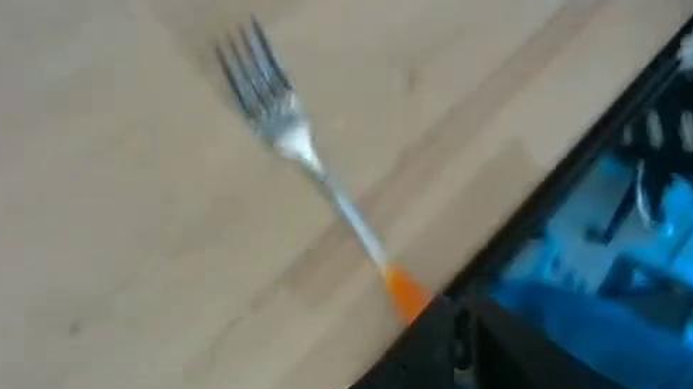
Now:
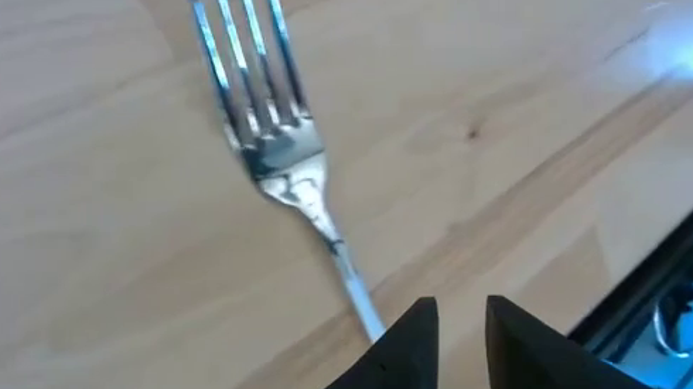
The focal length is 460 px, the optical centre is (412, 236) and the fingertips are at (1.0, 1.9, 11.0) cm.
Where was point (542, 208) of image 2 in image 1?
[473, 127]
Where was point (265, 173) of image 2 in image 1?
[271, 140]
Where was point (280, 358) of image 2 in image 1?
[300, 257]
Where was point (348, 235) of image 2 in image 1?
[331, 164]
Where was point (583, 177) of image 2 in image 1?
[504, 98]
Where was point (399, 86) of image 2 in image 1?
[352, 58]
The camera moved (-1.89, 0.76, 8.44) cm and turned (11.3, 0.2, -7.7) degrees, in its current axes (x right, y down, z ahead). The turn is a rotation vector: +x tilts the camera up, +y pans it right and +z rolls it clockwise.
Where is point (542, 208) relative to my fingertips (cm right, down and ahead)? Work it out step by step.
Same point in image 1: (473, 127)
Lens distortion: small
With the camera's turn undone = (473, 127) rotated by (-11.3, -0.2, 7.7) degrees = (478, 228)
Disparity in x = 478 − 542 = -64 px
Pixels from centre = 478 − 412 = 66 px
Depth = (focal length × move right − pixels from centre × move ahead) ÷ disparity = (460 × (-1.89) − 66 × 8.44) ÷ (-64) = (-869.4 − 557.04) ÷ (-64) = -1426.44 ÷ (-64) = 22.3 cm
Right of the camera = (x − centre x) × depth ÷ focal length = (542 − 412) × 22.3 ÷ 460 = 6.3 cm
Down from the camera = (y − centre y) × depth ÷ focal length = (208 − 236) × 22.3 ÷ 460 = -1.4 cm
Offset = (right, down, depth) − fingertips = (6.3, -1.4, 22.3) − (1.0, 1.9, 11.0) = (5.3, -3.3, 11.3) cm
Between the fingers? no
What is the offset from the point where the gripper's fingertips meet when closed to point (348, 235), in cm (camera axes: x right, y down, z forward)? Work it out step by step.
Same point in image 1: (331, 164)
Lens distortion: small
With the camera's turn undone = (331, 164) rotated by (-11.3, -0.2, 7.7) degrees = (335, 245)
Disparity in x = 335 − 348 = -13 px
Pixels from centre = 335 − 412 = -77 px
Depth = (focal length × move right − pixels from centre × move ahead) ÷ disparity = (460 × (-1.89) − (-77) × 8.44) ÷ (-13) = (-869.4 − (-649.88)) ÷ (-13) = -219.52 ÷ (-13) = 16.9 cm
Right of the camera = (x − centre x) × depth ÷ focal length = (348 − 412) × 16.9 ÷ 460 = -2.4 cm
Down from the camera = (y − centre y) × depth ÷ focal length = (235 − 236) × 16.9 ÷ 460 = 0.0 cm
Offset = (right, down, depth) − fingertips = (-2.4, 0.0, 16.9) − (1.0, 1.9, 11.0) = (-3.4, -1.9, 5.9) cm
Between the fingers? no
